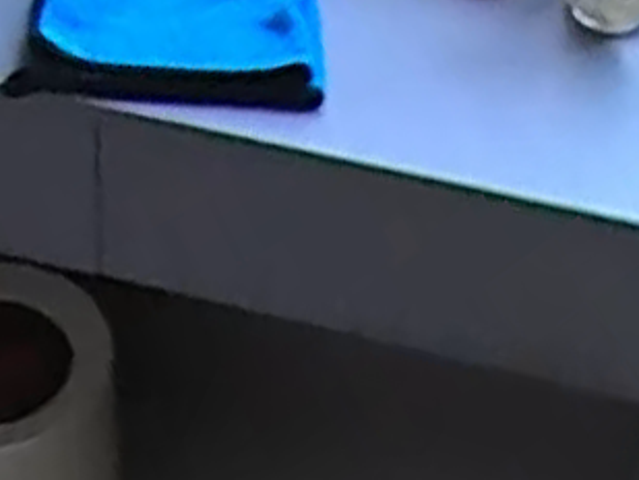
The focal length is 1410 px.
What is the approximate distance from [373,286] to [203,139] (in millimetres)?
156

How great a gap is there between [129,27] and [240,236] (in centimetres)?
16.0

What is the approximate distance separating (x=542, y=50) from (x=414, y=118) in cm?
13.8

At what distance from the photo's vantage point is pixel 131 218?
975 mm

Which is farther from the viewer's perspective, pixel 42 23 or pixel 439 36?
pixel 439 36

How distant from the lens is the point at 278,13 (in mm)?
931

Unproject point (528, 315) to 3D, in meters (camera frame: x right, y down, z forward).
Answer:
(0.136, 0.048, 0.929)

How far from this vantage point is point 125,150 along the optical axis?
0.921 m

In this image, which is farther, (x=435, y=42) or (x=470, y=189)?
(x=435, y=42)

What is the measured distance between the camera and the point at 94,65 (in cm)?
87.8

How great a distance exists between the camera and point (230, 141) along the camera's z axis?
2.920 ft

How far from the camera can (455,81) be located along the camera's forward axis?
93.2cm

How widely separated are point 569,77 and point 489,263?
0.478 ft

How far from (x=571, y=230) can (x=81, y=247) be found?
1.157 ft

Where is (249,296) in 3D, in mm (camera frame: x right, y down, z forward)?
(-50, 39, 994)

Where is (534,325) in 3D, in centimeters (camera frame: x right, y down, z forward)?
(14.0, 5.5, 93.6)

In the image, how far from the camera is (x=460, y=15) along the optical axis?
3.283 ft

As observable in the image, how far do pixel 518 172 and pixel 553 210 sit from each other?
32 millimetres

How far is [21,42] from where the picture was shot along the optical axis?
918mm

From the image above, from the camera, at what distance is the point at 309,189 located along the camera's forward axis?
90.3 cm
